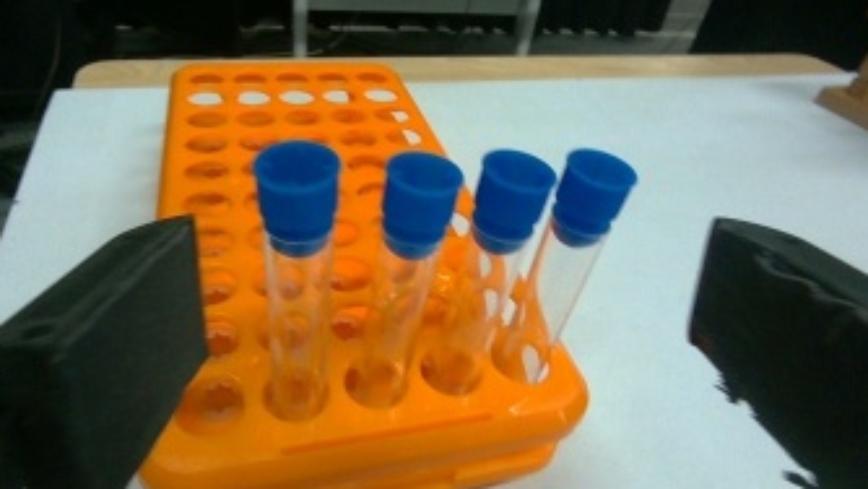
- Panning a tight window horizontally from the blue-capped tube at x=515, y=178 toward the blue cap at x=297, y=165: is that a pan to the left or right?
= left
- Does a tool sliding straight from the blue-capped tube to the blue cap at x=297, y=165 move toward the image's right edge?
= no
